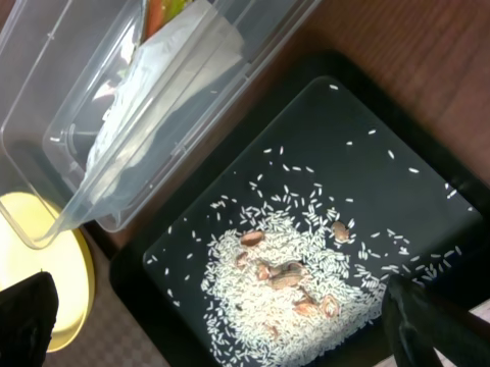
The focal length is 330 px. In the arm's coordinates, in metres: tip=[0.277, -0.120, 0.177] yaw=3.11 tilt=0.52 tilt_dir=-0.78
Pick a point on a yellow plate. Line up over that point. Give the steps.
Yellow plate: pixel (8, 261)
Where the gripper would land: (305, 207)
Gap right in the picture ≈ -0.357 m
Gap up in the picture ≈ -0.092 m
Picture right, in the arm's axes = (cos(yaw), sin(yaw)) = (cos(3.11), sin(3.11)) = (-1.000, 0.032)
Picture up, in the arm's axes = (-sin(yaw), cos(yaw)) = (-0.032, -1.000)
Move = gap right × picture right + gap up × picture up = -0.357 × (-1.000, 0.032) + (-0.092) × (-0.032, -1.000) = (0.360, 0.081) m
New position = tip + move = (0.277, -0.120) + (0.360, 0.081) = (0.637, -0.039) m
Distance to move = √(0.360² + 0.081²) = 0.369 m
Lined up before the move (within 0.02 m)? 0.369 ≥ 0.02, so no
